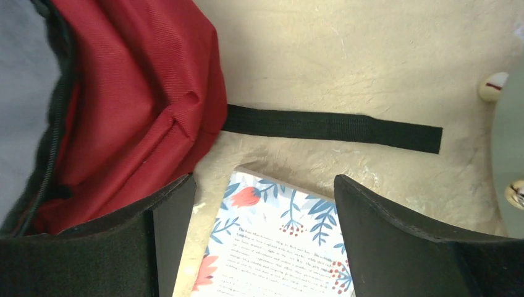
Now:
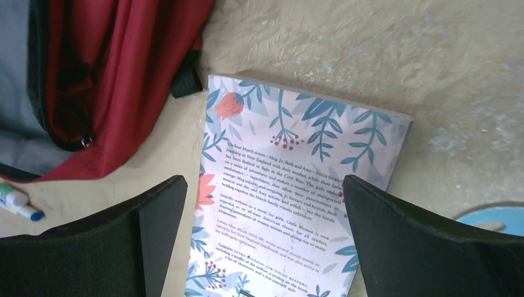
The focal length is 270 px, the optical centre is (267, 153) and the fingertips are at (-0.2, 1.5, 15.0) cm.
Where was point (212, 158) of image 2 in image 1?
[219, 240]
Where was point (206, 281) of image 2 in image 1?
out of view
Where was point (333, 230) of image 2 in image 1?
out of view
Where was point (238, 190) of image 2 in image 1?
[241, 270]
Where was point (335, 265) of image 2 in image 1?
out of view
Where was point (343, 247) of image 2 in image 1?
out of view
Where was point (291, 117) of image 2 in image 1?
[300, 211]
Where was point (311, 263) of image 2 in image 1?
out of view
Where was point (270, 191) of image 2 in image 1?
[273, 270]
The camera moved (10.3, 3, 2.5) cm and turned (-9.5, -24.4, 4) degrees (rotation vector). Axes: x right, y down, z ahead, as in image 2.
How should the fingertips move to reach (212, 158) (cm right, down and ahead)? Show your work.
In image 1: (219, 240)
Lens distortion: small
With the camera's turn undone = (219, 240) rotated by (9.5, 24.4, -4) degrees = (340, 192)
Parallax in x = 340 - 212 = 128 px
Pixels from centre = 340 - 267 = 73 px
Depth = (focal length * move right - pixels from centre * move ahead) / parallax = (270 * 10.3 - 73 * 2.5) / 128 = (2781 - 182.5) / 128 = 2598.5 / 128 = 20.3 cm
Right of the camera = (x - centre x) * depth / focal length = (212 - 267) * 20.3 / 270 = -4.1 cm
Down from the camera = (y - centre y) * depth / focal length = (158 - 153) * 20.3 / 270 = 0.4 cm
From the fingertips = (right, down, depth) - fingertips = (-4.1, 0.4, 20.3) - (-0.2, 1.5, 15.0) = (-3.9, -1.1, 5.3) cm
Between the fingers? no
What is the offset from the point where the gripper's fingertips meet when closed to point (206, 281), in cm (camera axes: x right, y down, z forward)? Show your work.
In image 1: out of view, so can't triangulate
Estimated depth ≈ 23.1 cm
Right of the camera ≈ -5.3 cm
Down from the camera ≈ 11.1 cm
From the fingertips = (right, down, depth) - fingertips = (-5.3, 11.1, 23.1) - (-0.2, 1.5, 15.0) = (-5.1, 9.6, 8.1) cm
Between the fingers? no
